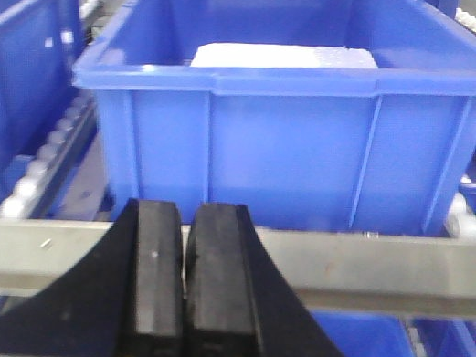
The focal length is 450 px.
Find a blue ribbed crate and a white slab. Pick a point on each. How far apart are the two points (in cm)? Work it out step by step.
Blue ribbed crate: at (275, 144), depth: about 39.3 cm
White slab: at (285, 56), depth: about 61.7 cm
Difference in the image plane: about 13.3 cm
Depth difference = 61.7 - 39.3 = 22.4 cm
Total distance = sqrt(difference in the image plane^2 + depth difference^2) = sqrt(13.3^2 + 22.4^2) = 26.1 cm
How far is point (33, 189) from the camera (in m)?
0.505
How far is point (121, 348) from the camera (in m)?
0.073
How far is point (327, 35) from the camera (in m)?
0.759
